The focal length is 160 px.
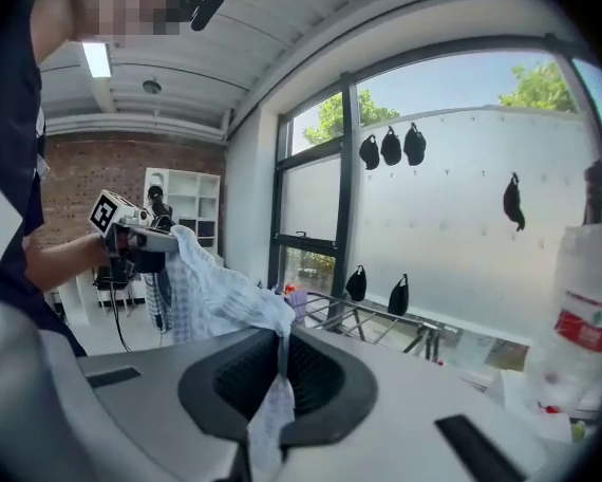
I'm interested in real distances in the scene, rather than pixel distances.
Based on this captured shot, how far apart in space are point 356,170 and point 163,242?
4.017 feet

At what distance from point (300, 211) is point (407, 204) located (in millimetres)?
943

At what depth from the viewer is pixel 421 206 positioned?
2.773ft

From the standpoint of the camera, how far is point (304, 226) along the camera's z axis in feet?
5.02

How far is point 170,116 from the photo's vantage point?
1.61m

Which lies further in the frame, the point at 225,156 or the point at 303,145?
the point at 225,156

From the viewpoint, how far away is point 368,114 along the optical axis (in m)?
1.03

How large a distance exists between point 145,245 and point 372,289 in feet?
3.99

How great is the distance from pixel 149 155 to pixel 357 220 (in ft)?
9.18

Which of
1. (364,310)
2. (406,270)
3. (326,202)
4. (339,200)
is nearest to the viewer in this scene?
(364,310)

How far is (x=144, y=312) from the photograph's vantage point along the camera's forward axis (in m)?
1.44

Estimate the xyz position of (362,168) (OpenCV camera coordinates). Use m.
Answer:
(0.462, -0.534, 1.109)

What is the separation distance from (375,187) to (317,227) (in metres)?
0.58

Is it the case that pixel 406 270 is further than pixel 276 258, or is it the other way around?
pixel 276 258

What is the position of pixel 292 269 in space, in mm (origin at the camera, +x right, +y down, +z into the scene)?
(-99, 314, 1763)

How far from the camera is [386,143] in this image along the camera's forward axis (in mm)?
947

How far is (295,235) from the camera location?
1612 mm

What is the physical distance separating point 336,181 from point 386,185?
0.40 meters

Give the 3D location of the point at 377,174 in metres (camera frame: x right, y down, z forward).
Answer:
(0.539, -0.460, 1.038)

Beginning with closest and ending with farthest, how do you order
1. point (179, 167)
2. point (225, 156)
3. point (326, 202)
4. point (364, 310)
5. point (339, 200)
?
point (364, 310) → point (339, 200) → point (326, 202) → point (179, 167) → point (225, 156)

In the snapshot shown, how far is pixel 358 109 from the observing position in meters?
1.07

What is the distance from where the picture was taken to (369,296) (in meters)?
1.09

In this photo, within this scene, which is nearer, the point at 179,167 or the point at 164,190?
the point at 164,190
